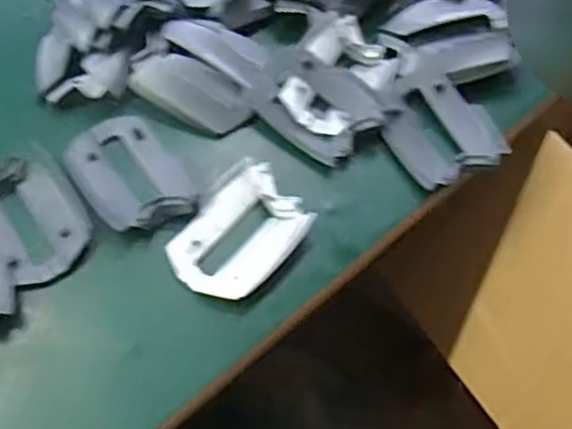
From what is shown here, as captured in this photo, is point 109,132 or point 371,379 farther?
point 371,379

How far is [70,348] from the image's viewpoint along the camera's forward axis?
0.38m

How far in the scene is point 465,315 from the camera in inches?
20.90

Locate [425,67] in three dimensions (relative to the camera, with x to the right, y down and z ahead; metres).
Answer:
(0.090, -0.095, 0.455)

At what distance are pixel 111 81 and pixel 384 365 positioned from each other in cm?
71.2

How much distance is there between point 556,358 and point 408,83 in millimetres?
223

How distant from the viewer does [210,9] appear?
0.46 m

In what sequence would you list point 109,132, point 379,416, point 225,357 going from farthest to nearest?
point 379,416, point 109,132, point 225,357

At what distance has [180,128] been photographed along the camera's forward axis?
0.44m

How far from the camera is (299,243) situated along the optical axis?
398mm

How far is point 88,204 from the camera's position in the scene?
0.40 meters

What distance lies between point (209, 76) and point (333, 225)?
12.1 centimetres

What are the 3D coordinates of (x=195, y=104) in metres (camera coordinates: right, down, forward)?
(-0.056, -0.068, 0.433)

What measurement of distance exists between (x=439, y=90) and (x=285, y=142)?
10.4 centimetres

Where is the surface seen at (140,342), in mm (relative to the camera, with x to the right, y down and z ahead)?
(-80, 70, 384)

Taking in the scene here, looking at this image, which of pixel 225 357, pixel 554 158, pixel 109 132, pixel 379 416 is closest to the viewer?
pixel 225 357

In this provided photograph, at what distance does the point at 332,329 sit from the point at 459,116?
62.3cm

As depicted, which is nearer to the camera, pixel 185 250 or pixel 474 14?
pixel 185 250

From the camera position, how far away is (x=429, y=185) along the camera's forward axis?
427 millimetres

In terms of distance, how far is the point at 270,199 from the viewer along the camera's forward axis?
0.41 m

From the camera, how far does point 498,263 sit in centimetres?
51.5

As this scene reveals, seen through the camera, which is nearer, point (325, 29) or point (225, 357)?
point (225, 357)

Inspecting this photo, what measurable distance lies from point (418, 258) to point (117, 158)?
0.25 metres
